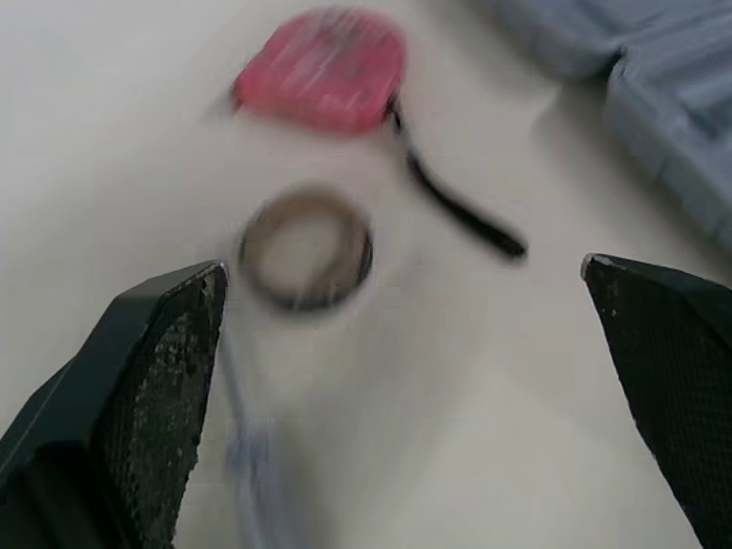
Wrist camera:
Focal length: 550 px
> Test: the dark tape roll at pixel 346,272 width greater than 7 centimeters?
No
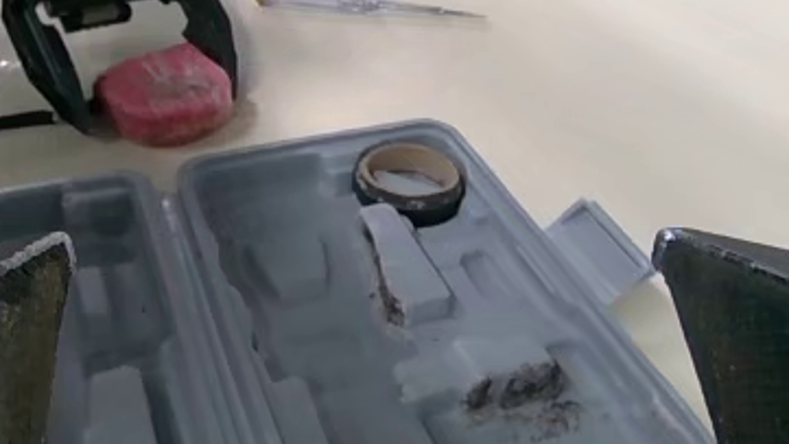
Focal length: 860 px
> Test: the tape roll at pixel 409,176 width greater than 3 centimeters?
Yes
